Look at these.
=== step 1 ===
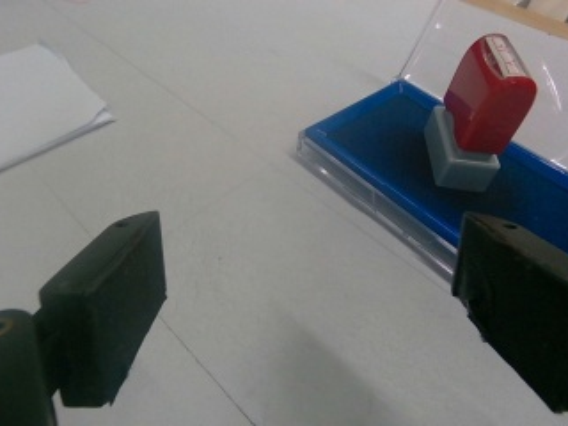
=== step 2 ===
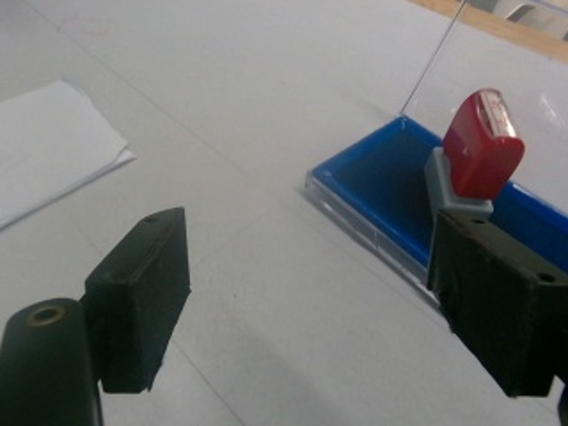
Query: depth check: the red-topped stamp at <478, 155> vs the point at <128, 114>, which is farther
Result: It's the point at <128, 114>.
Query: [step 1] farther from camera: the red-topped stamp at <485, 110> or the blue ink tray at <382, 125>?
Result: The blue ink tray, by depth.
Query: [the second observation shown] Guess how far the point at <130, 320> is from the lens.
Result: About 6.9 cm from the camera.
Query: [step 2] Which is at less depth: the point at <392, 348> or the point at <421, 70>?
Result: The point at <392, 348>, by the look of it.
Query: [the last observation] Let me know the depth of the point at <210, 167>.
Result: Maybe 23.4 cm.
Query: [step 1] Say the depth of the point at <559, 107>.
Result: Looks like 26.3 cm.
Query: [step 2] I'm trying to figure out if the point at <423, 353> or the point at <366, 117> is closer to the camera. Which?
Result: The point at <423, 353> is in front.
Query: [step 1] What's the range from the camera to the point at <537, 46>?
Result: 31.7 cm or so.
